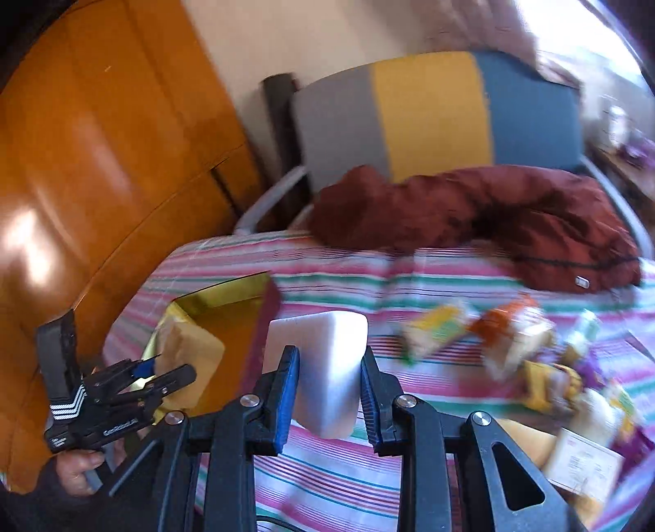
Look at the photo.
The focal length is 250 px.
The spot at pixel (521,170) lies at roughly 0.274 metres from the camera.
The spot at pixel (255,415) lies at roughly 0.070 metres from the camera.
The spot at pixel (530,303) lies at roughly 0.212 metres from the camera.
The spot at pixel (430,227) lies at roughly 0.348 metres from the camera.
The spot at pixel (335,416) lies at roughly 0.099 metres from the camera.
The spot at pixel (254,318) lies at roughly 0.419 metres from the camera.
